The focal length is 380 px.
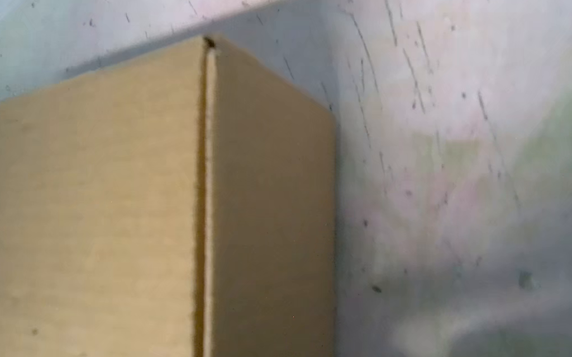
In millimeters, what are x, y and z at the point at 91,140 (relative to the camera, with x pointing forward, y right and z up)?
(108, -48, 9)

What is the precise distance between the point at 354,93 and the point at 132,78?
0.062 meters

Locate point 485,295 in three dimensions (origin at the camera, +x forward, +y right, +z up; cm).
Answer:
(9.1, 5.3, -2.9)

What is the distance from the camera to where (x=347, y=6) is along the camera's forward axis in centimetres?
12.6

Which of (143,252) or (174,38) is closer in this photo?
(143,252)

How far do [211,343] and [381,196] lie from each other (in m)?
0.061

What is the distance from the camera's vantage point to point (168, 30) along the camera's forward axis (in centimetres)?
17.9

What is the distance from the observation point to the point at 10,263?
5.02 inches

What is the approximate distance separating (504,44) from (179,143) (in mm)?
86

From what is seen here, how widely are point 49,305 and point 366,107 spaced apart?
0.103 meters

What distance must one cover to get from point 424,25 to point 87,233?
0.106 metres

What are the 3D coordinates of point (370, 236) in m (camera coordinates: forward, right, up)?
(0.113, 0.027, -0.017)

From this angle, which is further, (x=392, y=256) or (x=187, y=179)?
(x=392, y=256)

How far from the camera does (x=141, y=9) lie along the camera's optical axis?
19.2cm

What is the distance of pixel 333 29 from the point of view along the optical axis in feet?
0.421

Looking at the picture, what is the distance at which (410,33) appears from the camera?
112mm

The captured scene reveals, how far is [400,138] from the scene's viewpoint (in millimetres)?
110

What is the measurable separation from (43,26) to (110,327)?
207 millimetres

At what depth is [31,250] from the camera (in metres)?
0.121

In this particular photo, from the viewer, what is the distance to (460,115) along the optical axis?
0.100 meters

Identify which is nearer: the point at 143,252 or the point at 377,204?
the point at 143,252

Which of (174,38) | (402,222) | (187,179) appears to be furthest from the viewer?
(174,38)

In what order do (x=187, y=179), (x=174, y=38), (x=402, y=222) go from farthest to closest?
1. (x=174, y=38)
2. (x=402, y=222)
3. (x=187, y=179)
